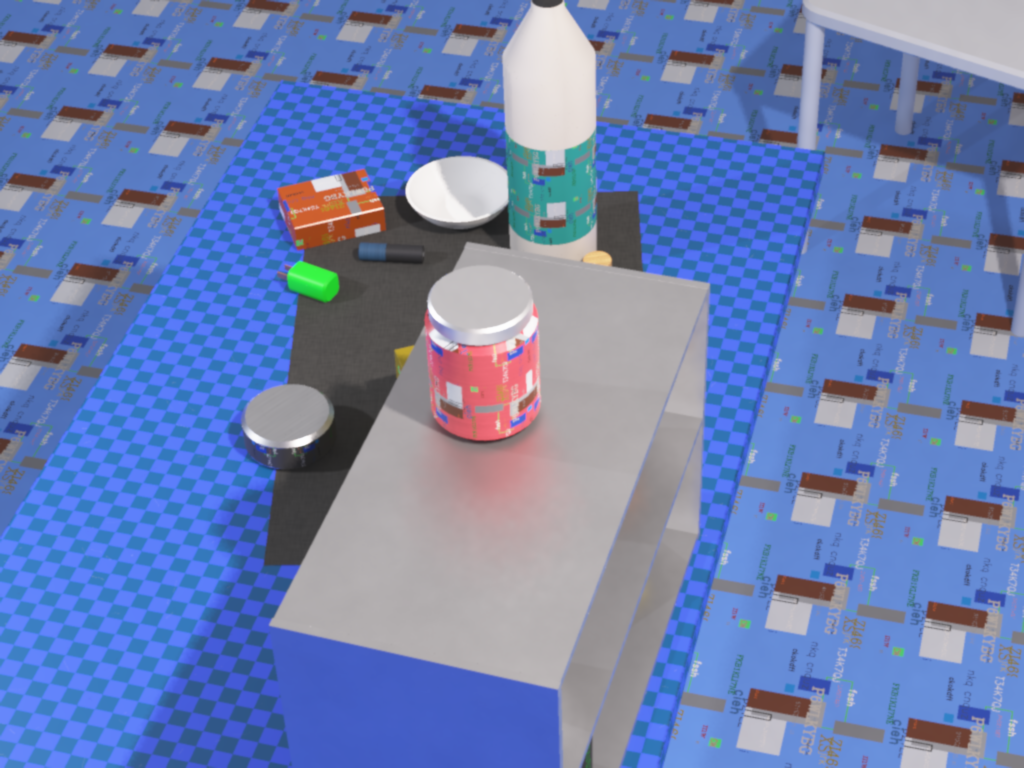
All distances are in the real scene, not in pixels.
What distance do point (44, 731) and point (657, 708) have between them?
1.630ft

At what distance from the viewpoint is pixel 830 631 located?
2771mm

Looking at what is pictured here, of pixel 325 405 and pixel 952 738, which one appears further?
pixel 952 738

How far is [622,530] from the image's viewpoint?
1.65 meters

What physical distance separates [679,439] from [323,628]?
1.416ft

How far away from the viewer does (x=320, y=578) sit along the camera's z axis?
1.43 meters

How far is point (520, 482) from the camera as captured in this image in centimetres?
149.3

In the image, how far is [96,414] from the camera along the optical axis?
77.94 inches

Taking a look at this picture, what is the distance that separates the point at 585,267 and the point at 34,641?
0.57m

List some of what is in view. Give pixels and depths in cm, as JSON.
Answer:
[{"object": "can", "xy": [288, 426], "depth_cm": 190.7}, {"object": "jar", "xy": [483, 352], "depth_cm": 146.3}]

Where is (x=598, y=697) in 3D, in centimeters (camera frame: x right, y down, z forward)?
(6.3, 22.7, 152.4)

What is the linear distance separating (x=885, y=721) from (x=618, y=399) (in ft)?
4.08

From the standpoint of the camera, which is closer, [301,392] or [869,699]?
[301,392]

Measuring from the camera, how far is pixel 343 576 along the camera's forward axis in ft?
4.70

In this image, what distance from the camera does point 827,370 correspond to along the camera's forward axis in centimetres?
314.9

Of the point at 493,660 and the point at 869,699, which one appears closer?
the point at 493,660

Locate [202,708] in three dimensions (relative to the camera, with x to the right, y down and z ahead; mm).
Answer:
(-253, 265, 1715)

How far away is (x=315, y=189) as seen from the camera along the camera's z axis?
217.9cm
